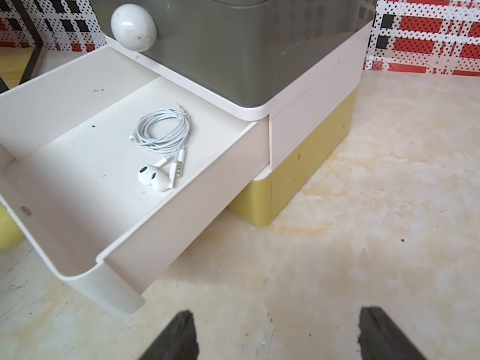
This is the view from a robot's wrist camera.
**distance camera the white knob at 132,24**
19.4cm

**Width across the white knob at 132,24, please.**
2.9cm

